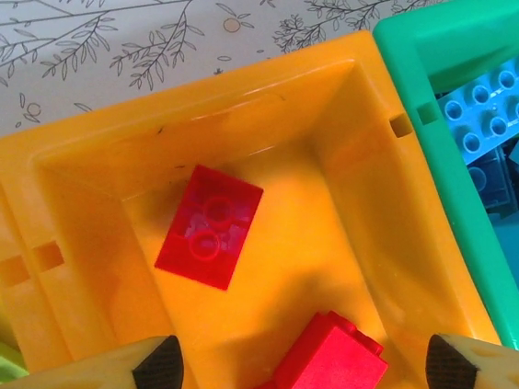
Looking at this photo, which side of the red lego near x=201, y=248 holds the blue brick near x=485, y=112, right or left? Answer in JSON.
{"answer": "right"}
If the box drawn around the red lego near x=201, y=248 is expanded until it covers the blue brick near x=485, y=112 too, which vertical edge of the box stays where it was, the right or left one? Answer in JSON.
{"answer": "left"}
